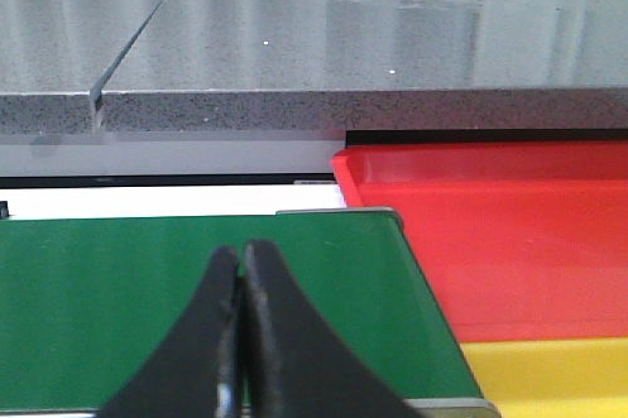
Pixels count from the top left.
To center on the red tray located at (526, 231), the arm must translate right.
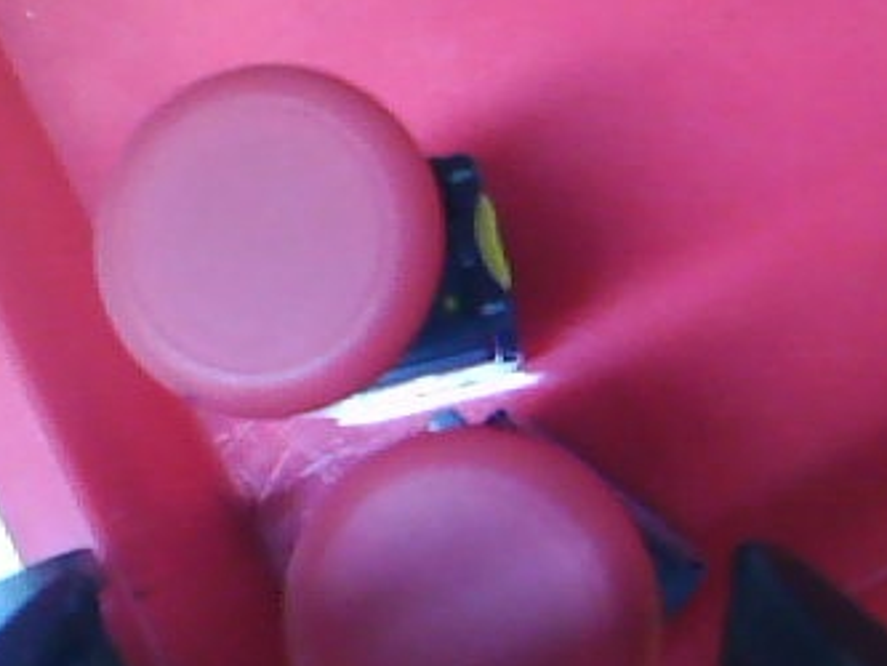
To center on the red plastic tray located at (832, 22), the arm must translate right.
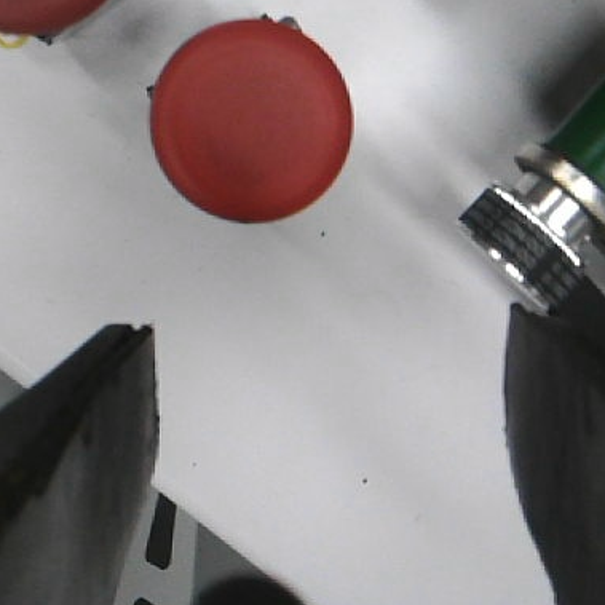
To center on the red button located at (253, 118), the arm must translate left.
